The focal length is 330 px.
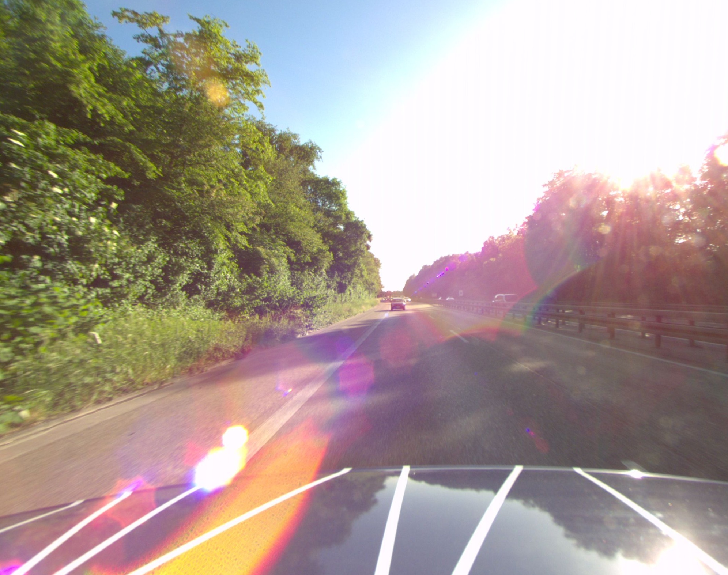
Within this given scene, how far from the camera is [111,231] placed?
9.63 meters

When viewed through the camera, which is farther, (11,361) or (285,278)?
(285,278)

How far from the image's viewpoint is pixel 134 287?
11.0 meters

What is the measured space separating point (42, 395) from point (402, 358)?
6.57 metres

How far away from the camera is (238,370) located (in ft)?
28.6

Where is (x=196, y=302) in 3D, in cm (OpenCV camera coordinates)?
(-650, 62, 1381)

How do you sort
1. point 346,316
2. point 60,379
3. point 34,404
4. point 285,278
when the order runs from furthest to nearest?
point 346,316 → point 285,278 → point 60,379 → point 34,404

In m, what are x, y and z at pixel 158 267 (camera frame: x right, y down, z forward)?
(-6.70, -0.62, 11.84)

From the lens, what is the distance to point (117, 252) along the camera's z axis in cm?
930

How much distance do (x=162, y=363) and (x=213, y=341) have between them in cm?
168

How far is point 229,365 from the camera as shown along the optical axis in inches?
367

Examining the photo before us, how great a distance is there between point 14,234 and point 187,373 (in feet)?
14.1

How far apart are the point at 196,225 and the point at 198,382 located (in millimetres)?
7897

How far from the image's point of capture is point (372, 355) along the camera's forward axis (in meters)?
9.78

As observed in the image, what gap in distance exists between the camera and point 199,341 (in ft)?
29.1

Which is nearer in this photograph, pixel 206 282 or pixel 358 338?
pixel 358 338

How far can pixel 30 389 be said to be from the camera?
4899 millimetres

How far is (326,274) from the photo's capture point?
34.2 metres

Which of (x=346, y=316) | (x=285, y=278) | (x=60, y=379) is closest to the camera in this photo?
(x=60, y=379)

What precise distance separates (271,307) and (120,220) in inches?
258

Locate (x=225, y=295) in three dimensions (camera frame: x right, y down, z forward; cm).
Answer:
(-696, 42, 1769)

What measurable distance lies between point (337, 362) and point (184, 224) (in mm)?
8716

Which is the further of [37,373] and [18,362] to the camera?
[37,373]
